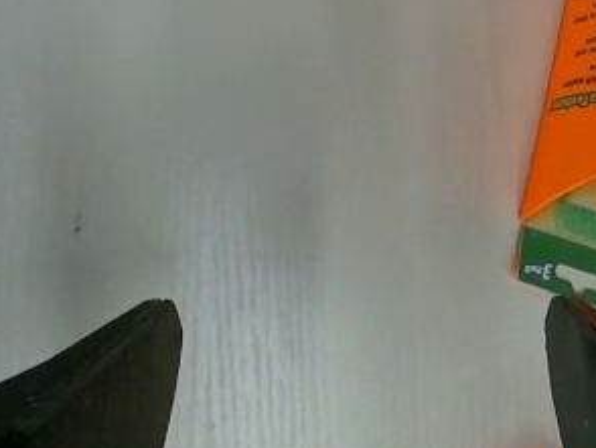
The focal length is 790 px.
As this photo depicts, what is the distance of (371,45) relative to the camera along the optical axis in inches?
9.57

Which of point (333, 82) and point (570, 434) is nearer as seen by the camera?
point (570, 434)

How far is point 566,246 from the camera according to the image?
0.280 meters

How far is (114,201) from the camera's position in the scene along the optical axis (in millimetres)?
209

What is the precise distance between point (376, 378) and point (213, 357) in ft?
0.179

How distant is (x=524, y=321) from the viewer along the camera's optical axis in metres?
0.274

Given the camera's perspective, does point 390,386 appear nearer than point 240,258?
No

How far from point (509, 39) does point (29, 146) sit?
16.1 cm

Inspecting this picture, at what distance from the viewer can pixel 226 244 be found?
0.224 meters

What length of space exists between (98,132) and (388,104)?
89 millimetres

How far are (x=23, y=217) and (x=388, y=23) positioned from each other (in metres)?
0.122

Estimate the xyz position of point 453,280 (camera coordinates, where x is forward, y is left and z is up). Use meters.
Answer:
(0.260, -0.051, -0.019)

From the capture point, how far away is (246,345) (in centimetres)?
22.7

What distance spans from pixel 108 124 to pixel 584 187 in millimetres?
147

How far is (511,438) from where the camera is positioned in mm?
273

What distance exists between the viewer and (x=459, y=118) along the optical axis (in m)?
0.259

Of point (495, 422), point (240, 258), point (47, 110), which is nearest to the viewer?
point (47, 110)

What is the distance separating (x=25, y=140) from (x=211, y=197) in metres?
0.050

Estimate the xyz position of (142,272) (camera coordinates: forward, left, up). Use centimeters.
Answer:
(21.3, 4.1, -1.3)

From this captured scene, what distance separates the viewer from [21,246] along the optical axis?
20.0cm

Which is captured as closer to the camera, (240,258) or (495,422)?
(240,258)

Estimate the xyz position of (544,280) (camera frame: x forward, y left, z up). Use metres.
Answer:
(0.276, -0.088, -0.020)

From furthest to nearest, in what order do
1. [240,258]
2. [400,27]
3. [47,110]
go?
[400,27] > [240,258] > [47,110]
